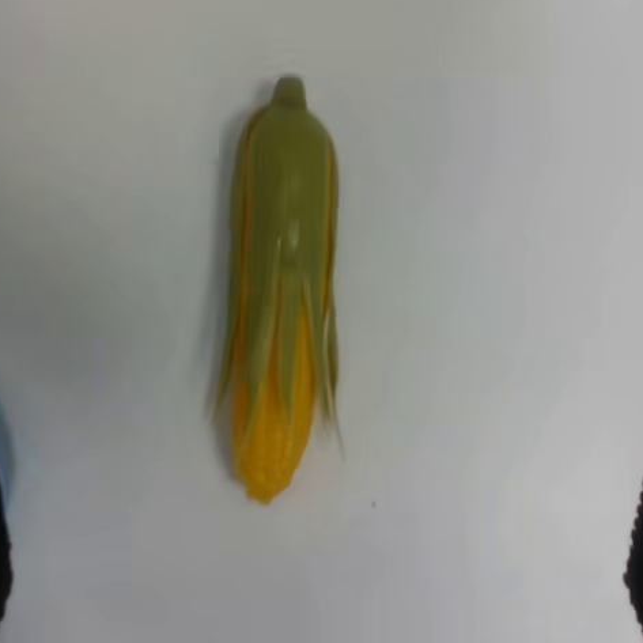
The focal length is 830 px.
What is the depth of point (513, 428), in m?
0.40
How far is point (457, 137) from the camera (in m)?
0.43
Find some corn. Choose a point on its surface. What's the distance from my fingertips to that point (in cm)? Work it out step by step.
Where the fingertips would meet: pixel (326, 523), depth: about 12.0 cm
Corn: pixel (282, 276), depth: about 36.9 cm
Forward = object depth - fingertip depth = 36.9 - 12.0 = 24.9 cm
Right of the fingertips: about -1.5 cm
Down from the fingertips: about -4.8 cm
Straight-line distance = sqrt(forward^2 + right^2 + down^2) = sqrt(24.9^2 + (-1.5)^2 + (-4.8)^2) = 25.4 cm
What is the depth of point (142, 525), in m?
0.39
